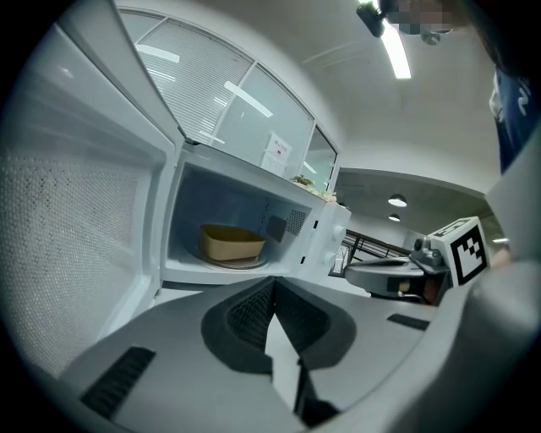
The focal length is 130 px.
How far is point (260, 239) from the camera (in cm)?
35.6
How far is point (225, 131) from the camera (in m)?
0.957
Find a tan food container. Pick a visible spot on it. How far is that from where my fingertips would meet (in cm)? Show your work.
Where the fingertips would meet: pixel (280, 275), depth ≈ 11.0 cm
Tan food container: pixel (230, 243), depth ≈ 25.8 cm
Ahead = object depth - fingertip depth = 25.8 - 11.0 = 14.8 cm
Right of the fingertips ≈ -9.6 cm
Down from the fingertips ≈ 0.2 cm
Total distance = √(ahead² + right² + down²) = √(14.8² + (-9.6)² + 0.2²) = 17.6 cm
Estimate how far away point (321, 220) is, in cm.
32.5
